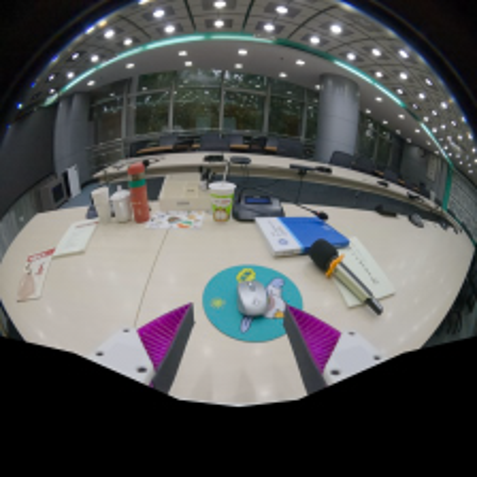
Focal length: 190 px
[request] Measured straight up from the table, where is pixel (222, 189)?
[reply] 5.1 inches
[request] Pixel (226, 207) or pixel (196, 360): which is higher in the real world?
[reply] Pixel (226, 207)
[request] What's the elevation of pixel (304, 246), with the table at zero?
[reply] 1.1 inches
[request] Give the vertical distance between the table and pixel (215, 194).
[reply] 4.3 inches
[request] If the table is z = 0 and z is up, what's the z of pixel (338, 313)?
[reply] 0.0 inches
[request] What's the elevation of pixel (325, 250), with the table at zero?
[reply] 2.6 inches
